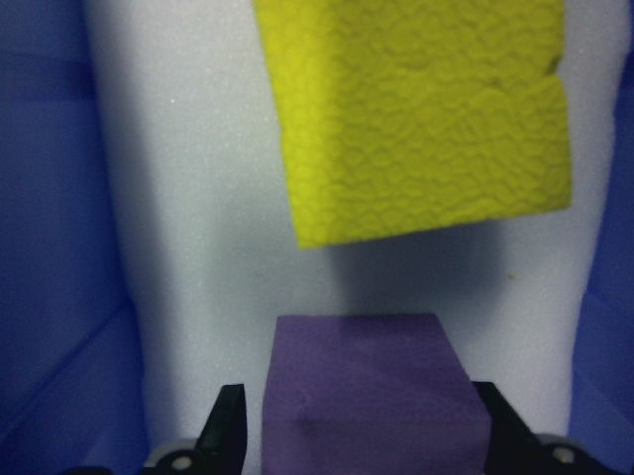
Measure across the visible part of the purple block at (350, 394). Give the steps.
True span ~ 6.0 cm
Endpoints: (264, 394), (477, 394)
Span in pixels = 477 - 264 = 213 px
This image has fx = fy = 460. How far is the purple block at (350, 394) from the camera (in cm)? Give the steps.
Distance = focal length * true span / span in pixels = 460 * 6.0 / 213 = 13.0 cm
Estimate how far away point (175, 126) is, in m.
0.15
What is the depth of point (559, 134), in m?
0.09
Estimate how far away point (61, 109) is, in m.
0.13
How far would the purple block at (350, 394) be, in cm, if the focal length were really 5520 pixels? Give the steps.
Distance = focal length * true span / span in pixels = 5520 * 6.0 / 213 = 155.5 cm
